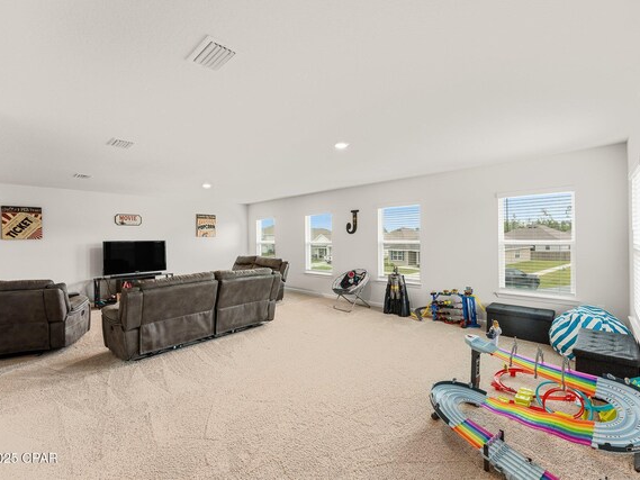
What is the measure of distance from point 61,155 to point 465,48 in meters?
4.78

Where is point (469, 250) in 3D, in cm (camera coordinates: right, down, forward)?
(244, 17, 482)

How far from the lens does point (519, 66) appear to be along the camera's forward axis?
1937 mm

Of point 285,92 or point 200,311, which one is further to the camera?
point 200,311

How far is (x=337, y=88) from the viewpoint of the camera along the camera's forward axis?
2.27 meters

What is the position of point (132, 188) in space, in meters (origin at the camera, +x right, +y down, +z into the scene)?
(-3.87, -1.07, 6.57)

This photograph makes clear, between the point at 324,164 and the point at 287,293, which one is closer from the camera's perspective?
the point at 324,164

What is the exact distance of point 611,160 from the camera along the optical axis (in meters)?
3.55

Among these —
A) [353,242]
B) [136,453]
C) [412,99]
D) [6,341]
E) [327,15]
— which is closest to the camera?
[327,15]

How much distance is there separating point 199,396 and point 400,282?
147 inches

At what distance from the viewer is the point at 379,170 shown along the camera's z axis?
4.93 m

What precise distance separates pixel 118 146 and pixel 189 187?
2711 millimetres

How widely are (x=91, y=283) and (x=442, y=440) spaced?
299 inches

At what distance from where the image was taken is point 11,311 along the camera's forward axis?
3.58 m

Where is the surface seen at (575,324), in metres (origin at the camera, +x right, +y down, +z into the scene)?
(2.88, 0.95, 3.28)

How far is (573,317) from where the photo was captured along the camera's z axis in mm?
3346

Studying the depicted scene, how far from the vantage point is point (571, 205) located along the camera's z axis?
3916 millimetres

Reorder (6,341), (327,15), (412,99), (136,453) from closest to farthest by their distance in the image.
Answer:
(327,15) < (136,453) < (412,99) < (6,341)

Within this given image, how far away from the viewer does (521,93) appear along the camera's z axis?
2.30 m

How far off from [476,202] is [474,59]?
3305mm

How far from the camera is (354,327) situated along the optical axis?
185 inches

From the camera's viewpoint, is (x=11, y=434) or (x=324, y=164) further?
(x=324, y=164)

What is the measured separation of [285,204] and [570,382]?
7.06 meters
